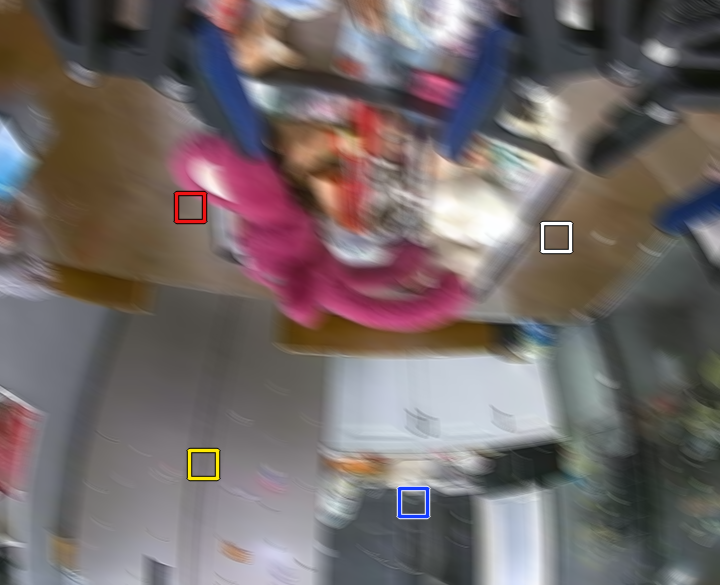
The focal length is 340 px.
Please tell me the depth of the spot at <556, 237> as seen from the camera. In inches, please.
Roughly 15.1 inches
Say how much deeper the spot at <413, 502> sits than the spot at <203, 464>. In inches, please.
Roughly 32.0 inches
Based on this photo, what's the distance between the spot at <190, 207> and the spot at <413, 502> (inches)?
Roughly 80.7 inches
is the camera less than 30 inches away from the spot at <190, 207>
Yes
